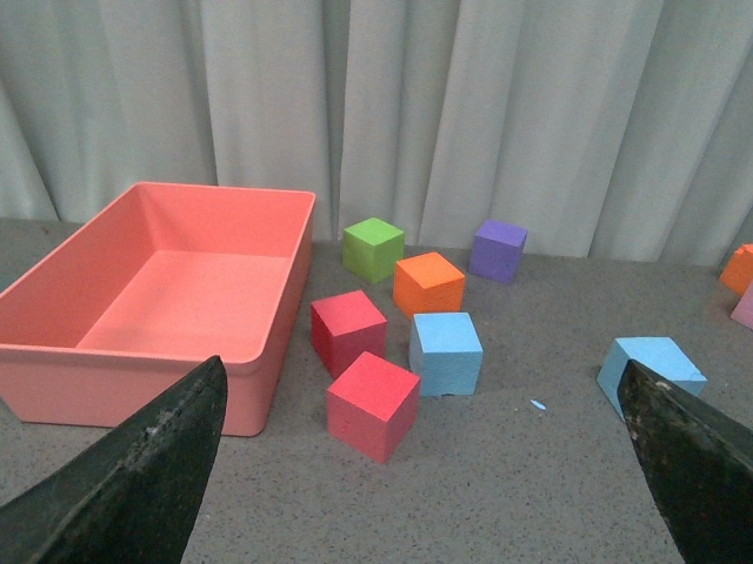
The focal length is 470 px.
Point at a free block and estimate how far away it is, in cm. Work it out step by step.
Position in the image: (372, 400)
Edge pixels: (349, 443), (394, 364)
Size in pixels = √((394 - 349)² + (443 - 364)²) = 91 px
Real size ≈ 8.0 cm
Depth = focal length · real size / size in pixels = 470 · 8.0 / 91 = 41.3 cm
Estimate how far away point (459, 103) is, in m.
0.597
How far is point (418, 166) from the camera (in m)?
0.678
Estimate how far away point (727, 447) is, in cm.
7.2
